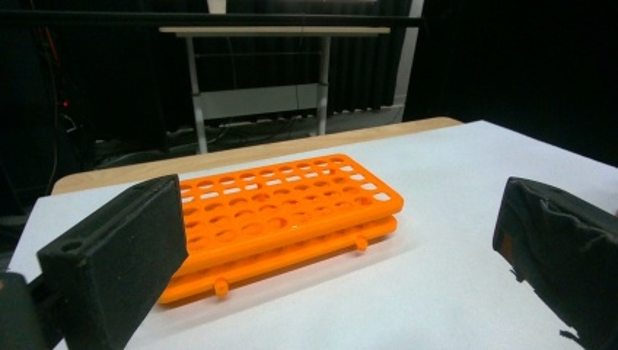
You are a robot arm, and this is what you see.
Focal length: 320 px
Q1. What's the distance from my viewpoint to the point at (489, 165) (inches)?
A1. about 20.0 in

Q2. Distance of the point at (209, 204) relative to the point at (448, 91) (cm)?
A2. about 140.7 cm

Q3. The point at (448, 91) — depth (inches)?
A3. about 56.4 in

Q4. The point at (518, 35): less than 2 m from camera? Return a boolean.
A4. true

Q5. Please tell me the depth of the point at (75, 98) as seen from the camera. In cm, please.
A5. about 173.5 cm

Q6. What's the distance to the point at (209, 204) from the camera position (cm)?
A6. about 30.0 cm

